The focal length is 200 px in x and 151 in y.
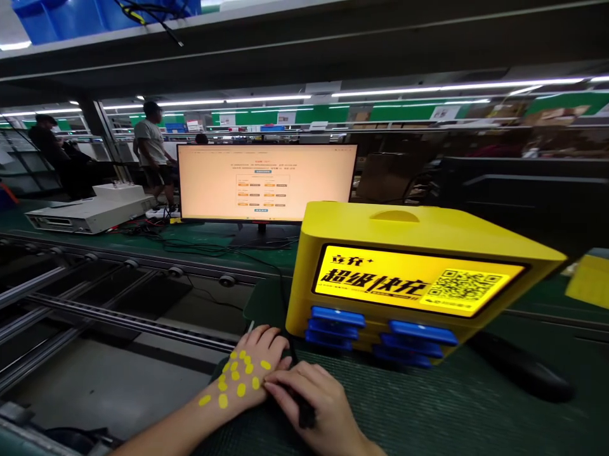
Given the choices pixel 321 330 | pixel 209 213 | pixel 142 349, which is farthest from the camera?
pixel 142 349

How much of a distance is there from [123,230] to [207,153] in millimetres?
499

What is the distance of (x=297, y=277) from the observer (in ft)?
0.950

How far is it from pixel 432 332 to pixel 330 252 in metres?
0.194

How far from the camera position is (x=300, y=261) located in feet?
0.895

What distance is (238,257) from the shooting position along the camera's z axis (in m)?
0.568

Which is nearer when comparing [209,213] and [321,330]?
[321,330]

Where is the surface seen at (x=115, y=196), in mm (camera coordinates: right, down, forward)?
(-805, -182, 702)

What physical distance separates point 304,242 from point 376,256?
0.079 m

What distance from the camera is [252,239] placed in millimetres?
684

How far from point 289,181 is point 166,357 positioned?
120.6 centimetres

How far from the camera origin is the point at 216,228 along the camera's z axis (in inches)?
29.65

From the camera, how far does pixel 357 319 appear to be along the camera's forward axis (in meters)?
0.302

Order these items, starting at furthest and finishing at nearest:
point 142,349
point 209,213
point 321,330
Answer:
point 142,349 → point 209,213 → point 321,330

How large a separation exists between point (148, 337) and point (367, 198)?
7.515 ft

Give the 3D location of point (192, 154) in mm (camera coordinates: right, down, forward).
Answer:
(-339, -301, 556)

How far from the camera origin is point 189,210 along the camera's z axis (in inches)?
23.76

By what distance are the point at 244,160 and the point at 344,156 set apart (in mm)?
291

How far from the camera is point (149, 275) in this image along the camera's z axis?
3.542 ft

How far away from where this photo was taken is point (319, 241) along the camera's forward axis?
0.240 meters

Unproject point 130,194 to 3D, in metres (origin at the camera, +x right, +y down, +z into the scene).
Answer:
(-0.764, -0.202, 0.743)

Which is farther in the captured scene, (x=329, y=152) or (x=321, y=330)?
(x=329, y=152)
